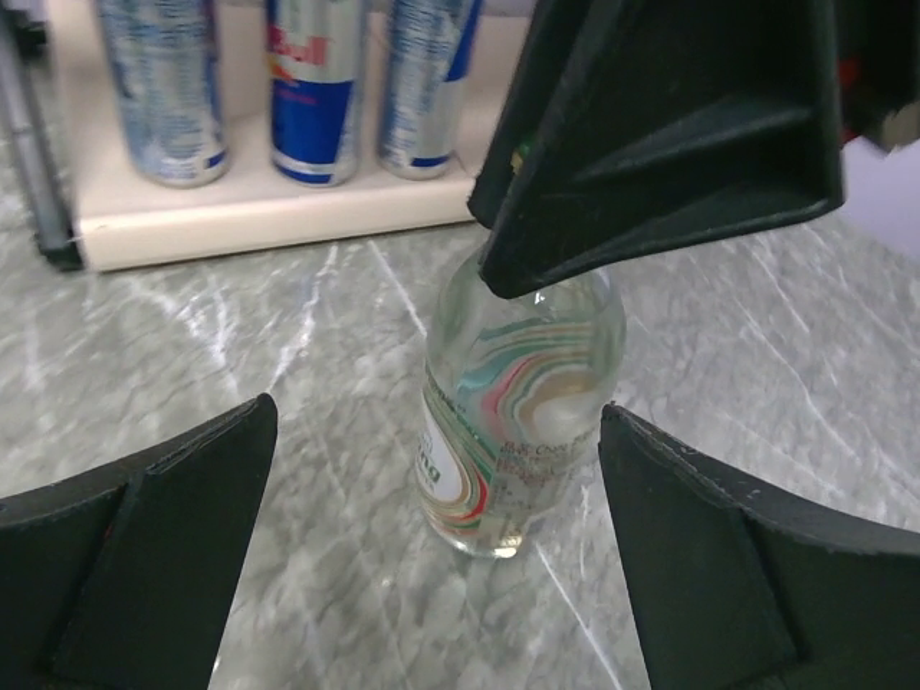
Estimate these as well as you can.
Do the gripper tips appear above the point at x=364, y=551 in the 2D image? Yes.
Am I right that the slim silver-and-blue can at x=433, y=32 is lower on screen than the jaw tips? No.
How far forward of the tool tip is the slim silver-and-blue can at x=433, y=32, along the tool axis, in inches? 9.1 in.
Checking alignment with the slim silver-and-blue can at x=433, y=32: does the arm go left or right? Left.
